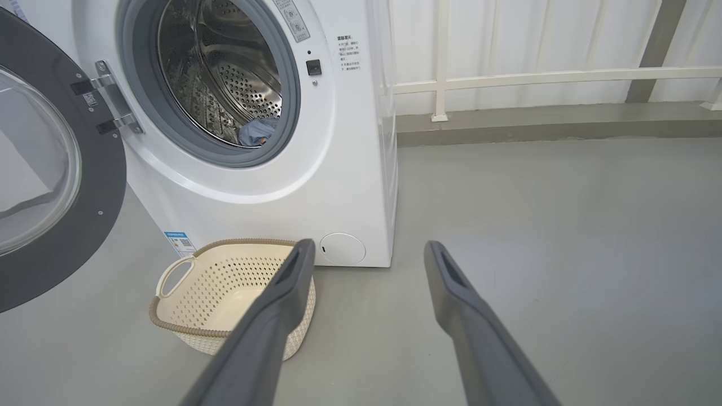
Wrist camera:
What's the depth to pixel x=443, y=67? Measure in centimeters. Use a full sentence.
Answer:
Pixel x=443, y=67 has a depth from the camera of 108.3 centimeters.
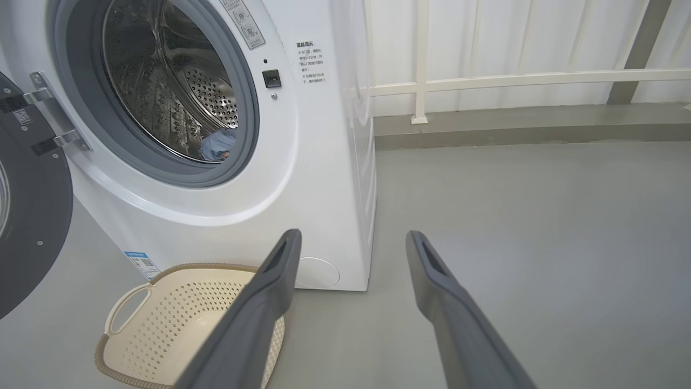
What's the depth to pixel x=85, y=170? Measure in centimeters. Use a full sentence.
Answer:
Pixel x=85, y=170 has a depth from the camera of 47.5 centimeters.
